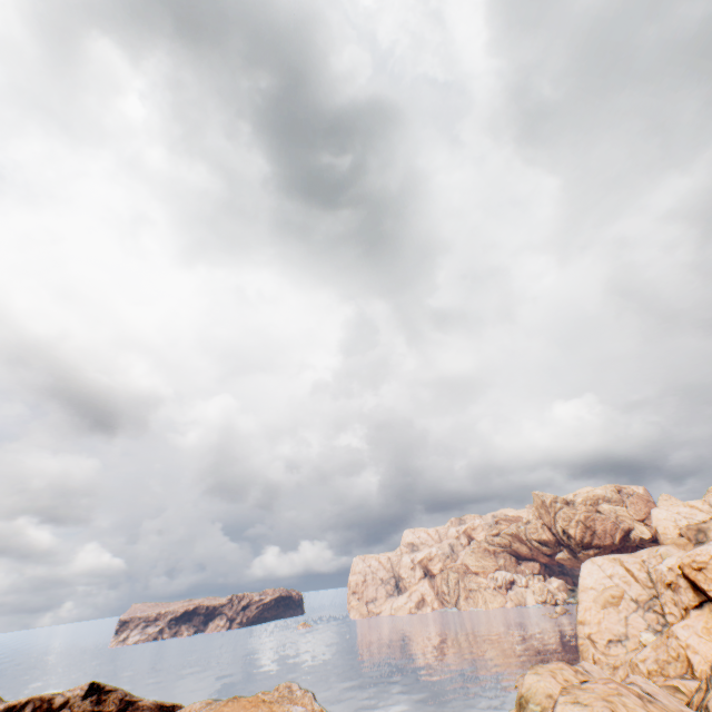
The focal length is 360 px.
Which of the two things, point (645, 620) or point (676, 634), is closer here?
point (676, 634)

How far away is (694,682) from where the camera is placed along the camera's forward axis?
3997 cm

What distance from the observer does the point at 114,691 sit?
2601 inches

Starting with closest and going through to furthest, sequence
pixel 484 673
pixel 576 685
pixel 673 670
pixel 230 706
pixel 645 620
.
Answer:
1. pixel 576 685
2. pixel 230 706
3. pixel 673 670
4. pixel 645 620
5. pixel 484 673

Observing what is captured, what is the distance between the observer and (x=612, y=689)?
26922 millimetres

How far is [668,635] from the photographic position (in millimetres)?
59125

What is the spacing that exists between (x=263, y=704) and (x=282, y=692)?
23610 millimetres

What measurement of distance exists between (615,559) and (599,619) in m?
13.0

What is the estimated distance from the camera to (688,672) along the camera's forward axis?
5378 centimetres

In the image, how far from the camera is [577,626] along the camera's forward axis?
7644cm

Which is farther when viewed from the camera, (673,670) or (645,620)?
(645,620)

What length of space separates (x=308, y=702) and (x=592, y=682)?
42.8 meters

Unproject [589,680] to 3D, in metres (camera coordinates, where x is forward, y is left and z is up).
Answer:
(29.28, -19.17, -26.67)

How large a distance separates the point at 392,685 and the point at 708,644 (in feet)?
190

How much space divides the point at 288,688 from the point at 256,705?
2414 centimetres

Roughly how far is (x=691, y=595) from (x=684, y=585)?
6.24 ft

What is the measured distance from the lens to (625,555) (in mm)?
78000

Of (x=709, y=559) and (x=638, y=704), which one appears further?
(x=709, y=559)

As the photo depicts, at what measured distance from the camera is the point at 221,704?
38.1 metres

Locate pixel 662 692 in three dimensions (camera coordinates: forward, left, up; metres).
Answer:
(30.58, -26.33, -28.91)

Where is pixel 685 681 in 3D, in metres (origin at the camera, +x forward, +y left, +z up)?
(40.34, -37.38, -36.88)

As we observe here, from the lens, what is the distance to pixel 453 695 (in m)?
67.9

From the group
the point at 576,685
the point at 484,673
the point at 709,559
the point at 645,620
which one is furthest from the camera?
the point at 484,673
